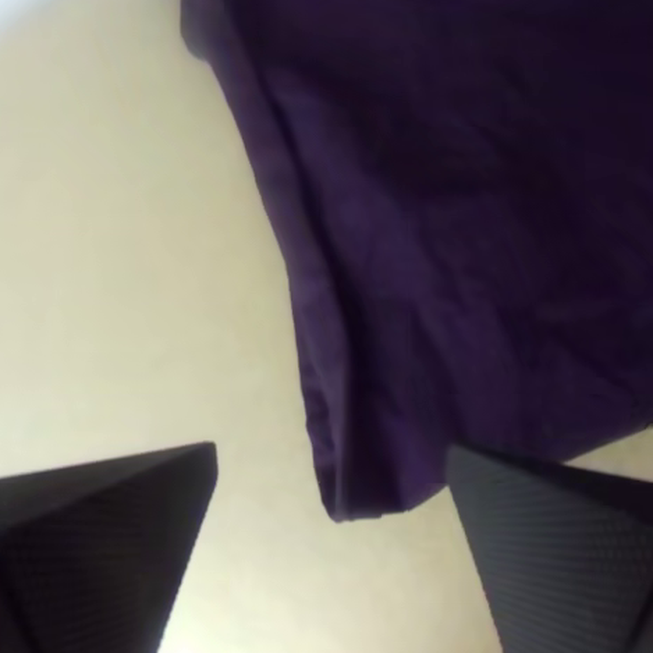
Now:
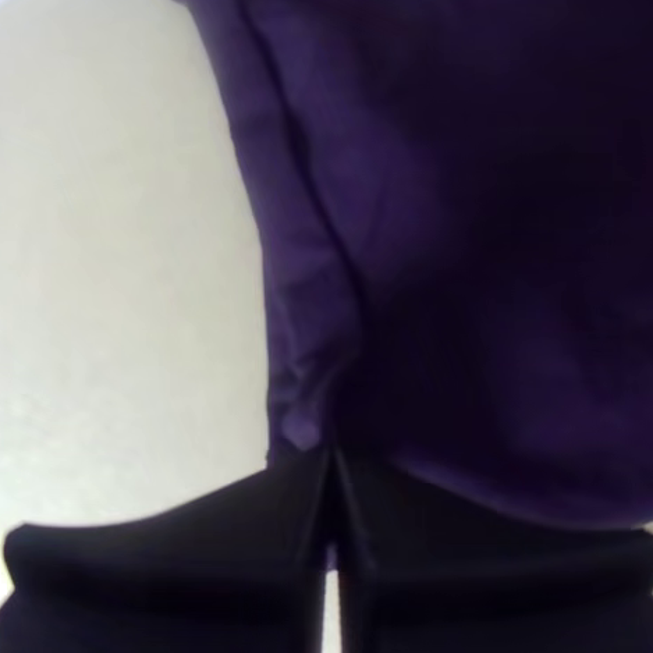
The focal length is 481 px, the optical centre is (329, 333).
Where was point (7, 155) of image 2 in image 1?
[35, 185]
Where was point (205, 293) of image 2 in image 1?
[232, 316]
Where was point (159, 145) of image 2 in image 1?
[186, 193]
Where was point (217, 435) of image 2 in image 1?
[250, 425]
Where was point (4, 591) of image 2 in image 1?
hidden
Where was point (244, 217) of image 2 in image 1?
[261, 258]
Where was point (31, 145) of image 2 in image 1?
[59, 179]
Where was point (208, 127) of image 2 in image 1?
[227, 181]
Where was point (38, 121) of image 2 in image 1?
[64, 158]
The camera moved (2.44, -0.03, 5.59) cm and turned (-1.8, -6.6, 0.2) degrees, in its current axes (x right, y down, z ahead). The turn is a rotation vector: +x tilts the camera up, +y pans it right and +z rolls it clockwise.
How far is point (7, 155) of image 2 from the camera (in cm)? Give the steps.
Same point in image 1: (35, 185)
Lens distortion: too large to triangulate
Estimated depth ≈ 21.0 cm
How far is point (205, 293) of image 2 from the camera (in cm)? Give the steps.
Same point in image 1: (232, 316)
Lens distortion: small
Without the rotation = (232, 316) rotated by (1.8, 6.6, -0.2) degrees = (288, 301)
Parallax in x = 288 − 205 = 83 px
Pixels from centre = 288 − 329 = -41 px
Depth = (focal length × move right − pixels from centre × move ahead) / parallax = (481 × 2.44 − (-41) × 5.59) / 83 = (1173.64 − (-229.19)) / 83 = 1402.83 / 83 = 16.9 cm
